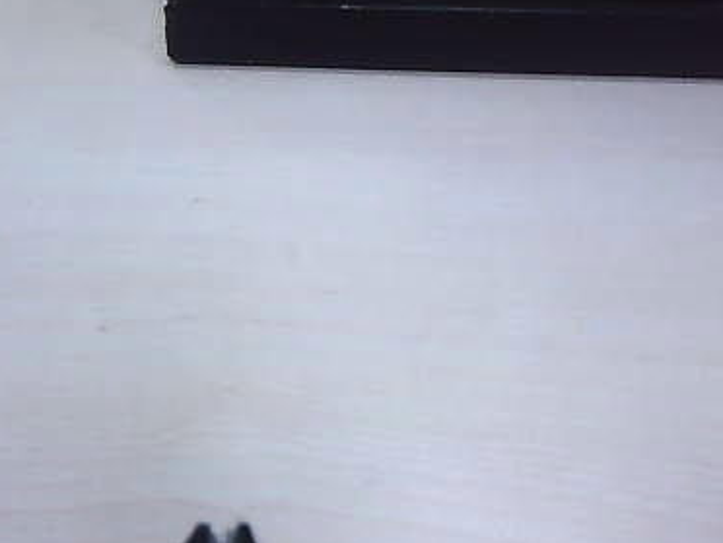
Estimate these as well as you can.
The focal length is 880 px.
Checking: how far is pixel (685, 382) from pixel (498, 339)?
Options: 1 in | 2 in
2 in
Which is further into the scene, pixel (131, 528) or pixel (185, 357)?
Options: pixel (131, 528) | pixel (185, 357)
pixel (185, 357)
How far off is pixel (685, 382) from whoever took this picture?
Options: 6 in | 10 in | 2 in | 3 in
10 in
